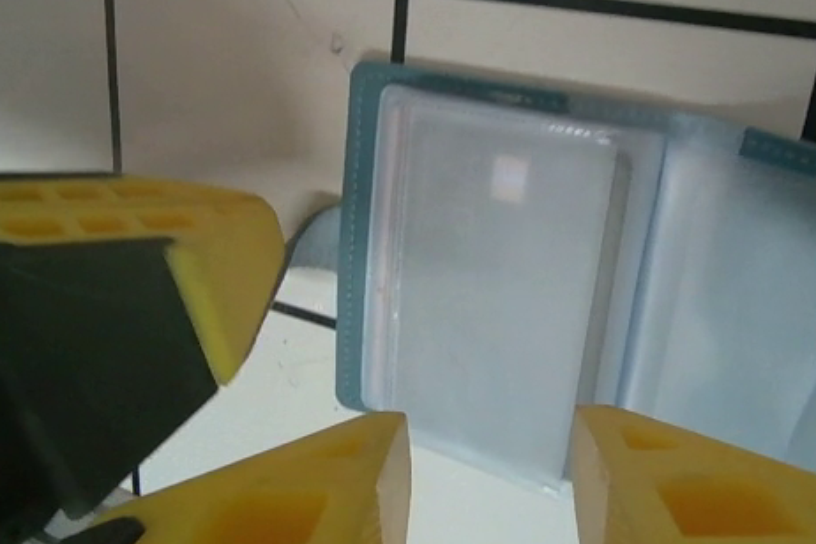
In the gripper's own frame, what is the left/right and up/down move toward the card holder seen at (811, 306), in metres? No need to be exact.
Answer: Right: 0.07 m and down: 0.02 m.
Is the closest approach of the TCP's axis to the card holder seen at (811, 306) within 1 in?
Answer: no
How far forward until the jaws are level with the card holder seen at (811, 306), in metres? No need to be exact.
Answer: About 0.06 m.
